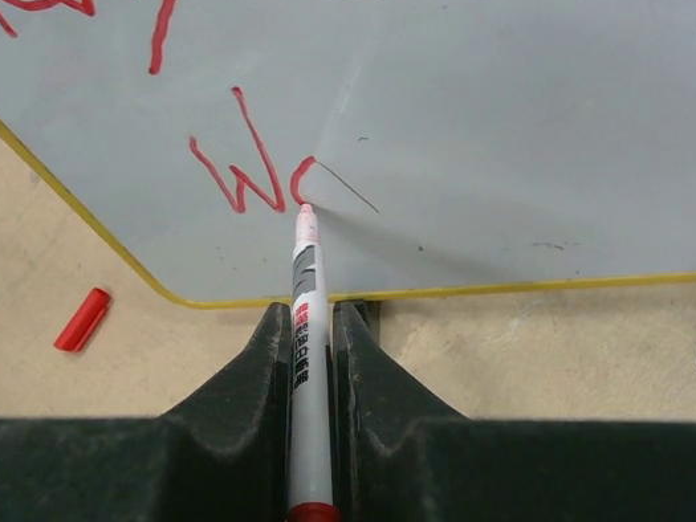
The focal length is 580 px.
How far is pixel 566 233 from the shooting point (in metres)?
0.202

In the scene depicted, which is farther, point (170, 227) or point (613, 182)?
point (170, 227)

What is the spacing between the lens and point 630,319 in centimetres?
23.9

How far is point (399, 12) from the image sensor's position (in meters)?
0.146

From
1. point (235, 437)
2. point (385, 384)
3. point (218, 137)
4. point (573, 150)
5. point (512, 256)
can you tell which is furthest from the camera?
point (512, 256)

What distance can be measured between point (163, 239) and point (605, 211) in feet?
0.565

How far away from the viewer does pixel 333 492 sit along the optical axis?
0.310 feet

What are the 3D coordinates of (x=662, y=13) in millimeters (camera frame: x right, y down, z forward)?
(73, -58, 136)

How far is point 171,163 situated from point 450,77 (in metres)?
0.105

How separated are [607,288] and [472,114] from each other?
0.391ft

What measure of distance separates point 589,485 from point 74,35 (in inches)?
7.15

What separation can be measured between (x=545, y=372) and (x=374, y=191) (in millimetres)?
111

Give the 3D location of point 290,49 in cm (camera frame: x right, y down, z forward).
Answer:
(-1.6, -5.9, 16.0)

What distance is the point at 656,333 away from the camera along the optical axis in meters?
0.234

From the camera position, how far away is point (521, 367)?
249 millimetres

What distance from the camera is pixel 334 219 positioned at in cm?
21.7

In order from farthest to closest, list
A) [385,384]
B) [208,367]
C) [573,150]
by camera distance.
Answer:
[208,367] → [573,150] → [385,384]

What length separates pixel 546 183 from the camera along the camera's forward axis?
184mm

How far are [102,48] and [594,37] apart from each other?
0.137m

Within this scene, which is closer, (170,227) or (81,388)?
(170,227)

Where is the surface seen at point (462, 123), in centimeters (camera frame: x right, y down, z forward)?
(3.3, -4.0, 17.1)

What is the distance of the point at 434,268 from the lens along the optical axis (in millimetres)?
230
